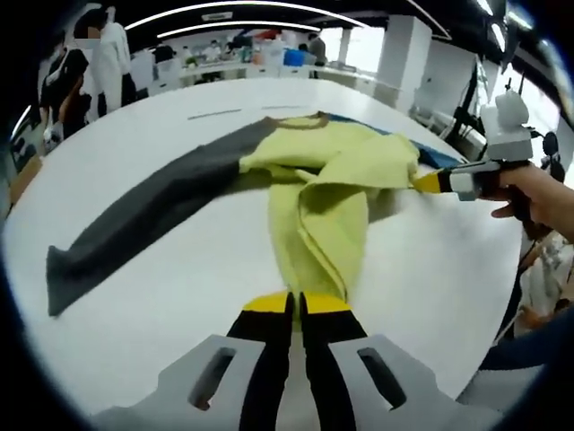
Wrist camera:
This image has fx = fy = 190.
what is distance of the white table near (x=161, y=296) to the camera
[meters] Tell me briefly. From the lens, the white table near (x=161, y=296) is about 0.107 meters away.
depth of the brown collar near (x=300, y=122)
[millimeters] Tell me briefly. The distance from the camera to the brown collar near (x=300, y=122) is 330 millimeters.
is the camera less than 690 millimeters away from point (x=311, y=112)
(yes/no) Yes.
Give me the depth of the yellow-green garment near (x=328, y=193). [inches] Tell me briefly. The depth of the yellow-green garment near (x=328, y=193) is 6.4 inches.
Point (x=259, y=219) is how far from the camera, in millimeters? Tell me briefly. Point (x=259, y=219) has a depth from the camera of 168 millimeters.
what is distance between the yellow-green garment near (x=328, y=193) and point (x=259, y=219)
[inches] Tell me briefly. Between the yellow-green garment near (x=328, y=193) and point (x=259, y=219), the distance is 2.6 inches.
